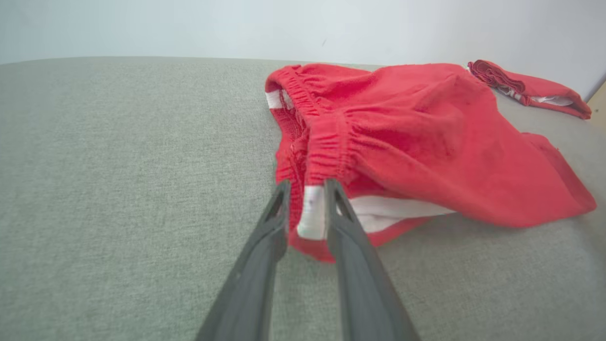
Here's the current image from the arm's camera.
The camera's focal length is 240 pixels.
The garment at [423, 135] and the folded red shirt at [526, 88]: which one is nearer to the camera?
the garment
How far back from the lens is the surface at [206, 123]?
about 22.9 cm
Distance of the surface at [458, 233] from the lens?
about 18.6 cm
